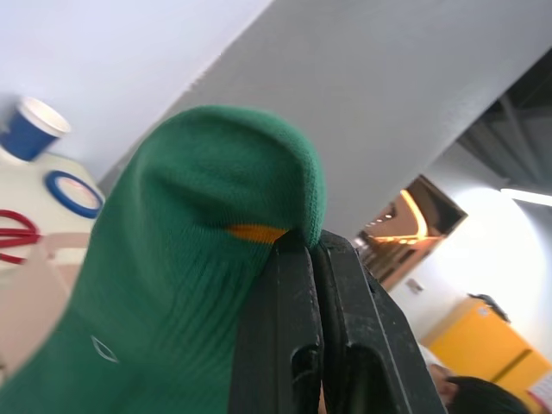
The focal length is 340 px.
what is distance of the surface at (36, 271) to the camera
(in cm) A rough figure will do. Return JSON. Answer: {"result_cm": 29}
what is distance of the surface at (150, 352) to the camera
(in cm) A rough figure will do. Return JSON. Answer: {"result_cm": 12}
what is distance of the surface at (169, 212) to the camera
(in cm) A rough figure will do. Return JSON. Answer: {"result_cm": 10}
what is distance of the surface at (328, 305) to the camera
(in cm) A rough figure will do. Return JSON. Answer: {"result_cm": 7}
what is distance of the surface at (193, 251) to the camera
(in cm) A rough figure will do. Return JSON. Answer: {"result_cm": 10}
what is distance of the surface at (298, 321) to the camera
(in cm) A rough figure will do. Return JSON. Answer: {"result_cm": 6}
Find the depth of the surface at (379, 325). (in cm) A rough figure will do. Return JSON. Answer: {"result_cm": 6}
